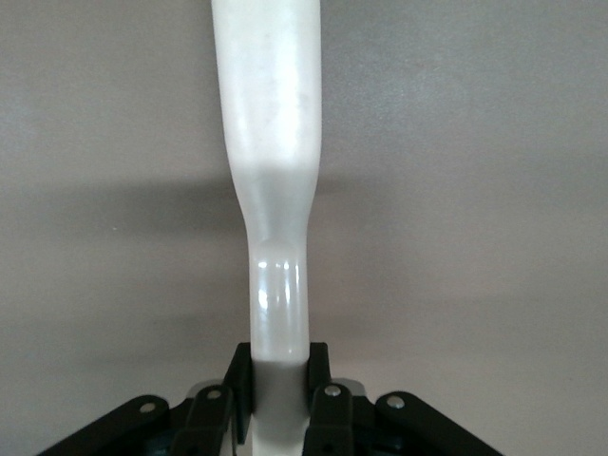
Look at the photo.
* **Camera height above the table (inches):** 7.5
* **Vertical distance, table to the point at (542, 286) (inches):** 0.0
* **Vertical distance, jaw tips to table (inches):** 1.8
